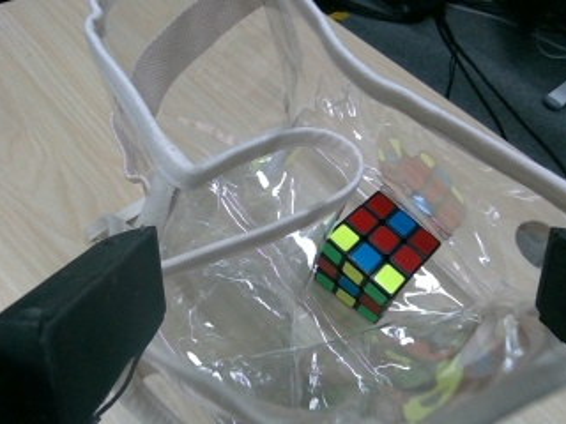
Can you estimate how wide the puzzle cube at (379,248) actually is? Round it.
0.05 m
